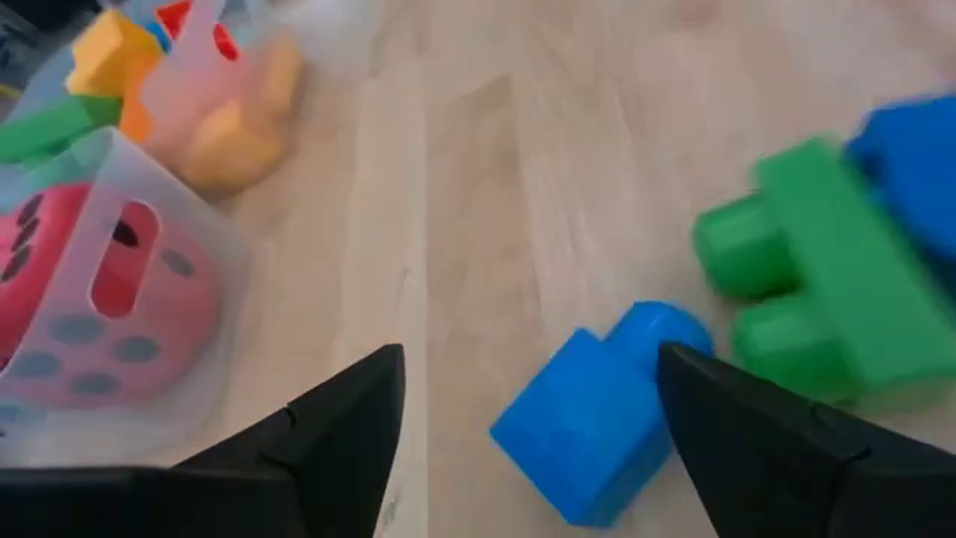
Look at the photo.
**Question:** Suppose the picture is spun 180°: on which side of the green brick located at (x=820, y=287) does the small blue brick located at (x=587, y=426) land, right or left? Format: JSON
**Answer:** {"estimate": "right"}

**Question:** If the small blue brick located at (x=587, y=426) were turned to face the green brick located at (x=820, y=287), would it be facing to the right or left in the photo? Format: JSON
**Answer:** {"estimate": "right"}

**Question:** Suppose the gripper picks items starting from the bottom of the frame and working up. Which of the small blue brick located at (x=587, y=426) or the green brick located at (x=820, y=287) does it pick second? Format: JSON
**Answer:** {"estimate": "the green brick"}

